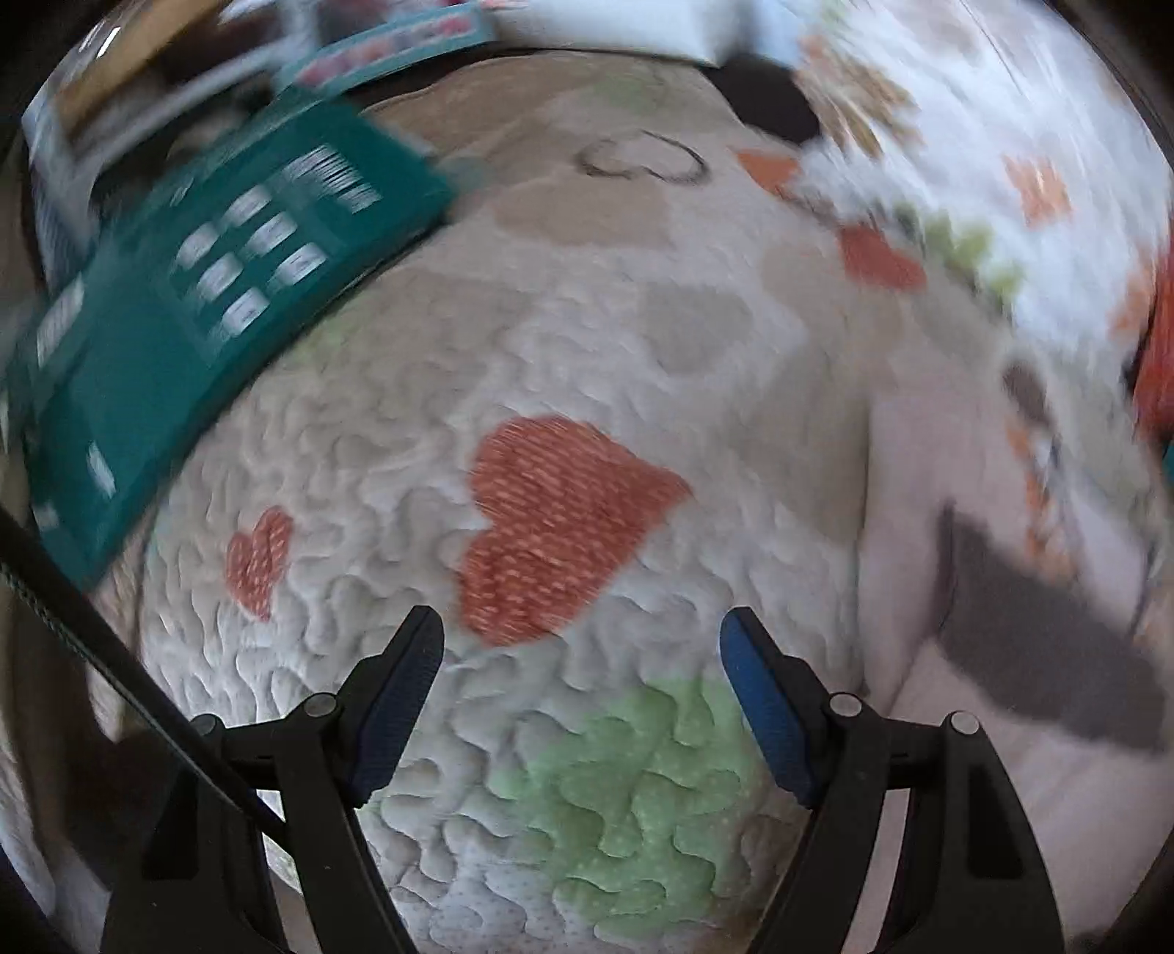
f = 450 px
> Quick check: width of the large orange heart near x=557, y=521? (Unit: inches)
3.4 in.
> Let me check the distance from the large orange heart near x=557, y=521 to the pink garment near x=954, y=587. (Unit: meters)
0.185 m.
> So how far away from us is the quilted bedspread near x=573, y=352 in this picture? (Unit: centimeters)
20.0 cm.
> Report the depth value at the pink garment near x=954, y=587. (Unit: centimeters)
15.2 cm.
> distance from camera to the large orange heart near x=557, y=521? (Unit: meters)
0.166 m.
